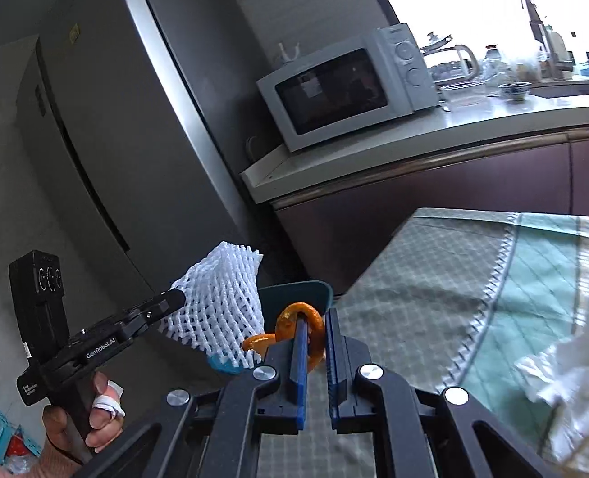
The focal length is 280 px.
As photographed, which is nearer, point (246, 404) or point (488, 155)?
point (246, 404)

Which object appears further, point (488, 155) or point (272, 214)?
point (272, 214)

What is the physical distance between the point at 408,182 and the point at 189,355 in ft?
3.880

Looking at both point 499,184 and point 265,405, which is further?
point 499,184

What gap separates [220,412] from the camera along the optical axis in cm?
6.1

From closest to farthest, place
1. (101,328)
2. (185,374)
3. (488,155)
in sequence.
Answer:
1. (101,328)
2. (488,155)
3. (185,374)

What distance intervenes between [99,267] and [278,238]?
0.862m

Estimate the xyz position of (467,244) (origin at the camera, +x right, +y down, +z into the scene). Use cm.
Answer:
(20.7, 0.5, 28.6)

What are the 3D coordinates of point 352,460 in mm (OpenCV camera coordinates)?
(40, 163, 152)

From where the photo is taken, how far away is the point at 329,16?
81.5 cm

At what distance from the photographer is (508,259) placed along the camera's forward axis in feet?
0.769

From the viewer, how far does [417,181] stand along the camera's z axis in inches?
20.54

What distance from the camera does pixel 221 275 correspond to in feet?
0.800

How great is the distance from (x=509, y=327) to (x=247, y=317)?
23.5cm

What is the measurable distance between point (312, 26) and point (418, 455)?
1.205 m

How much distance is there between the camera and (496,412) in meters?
0.127

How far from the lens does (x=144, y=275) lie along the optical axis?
88.1 centimetres

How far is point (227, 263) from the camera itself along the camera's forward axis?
0.247m

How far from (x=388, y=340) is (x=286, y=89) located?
0.711 m

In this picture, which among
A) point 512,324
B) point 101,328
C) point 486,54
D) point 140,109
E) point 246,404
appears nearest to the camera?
point 246,404

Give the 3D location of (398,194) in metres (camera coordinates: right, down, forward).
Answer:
(0.217, -0.096, 0.551)

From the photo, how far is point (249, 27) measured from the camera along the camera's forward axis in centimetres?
90.3

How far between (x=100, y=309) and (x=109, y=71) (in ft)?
3.517
